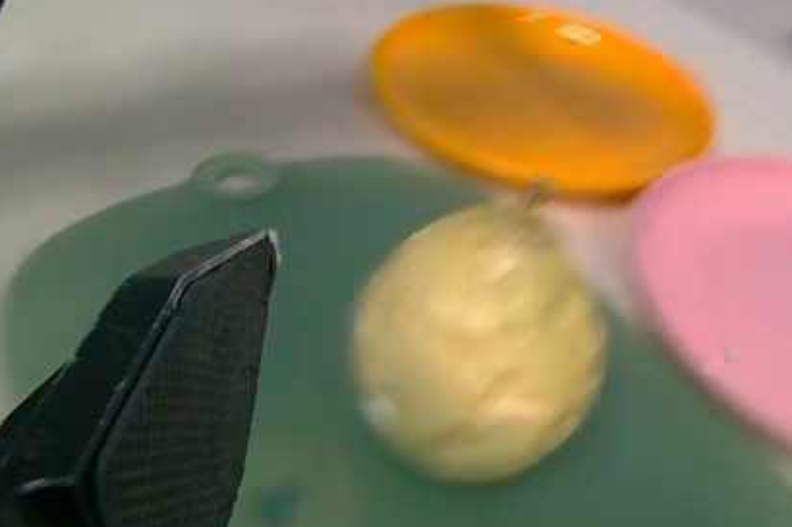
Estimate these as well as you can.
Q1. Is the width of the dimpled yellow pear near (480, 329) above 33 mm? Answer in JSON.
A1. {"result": true}

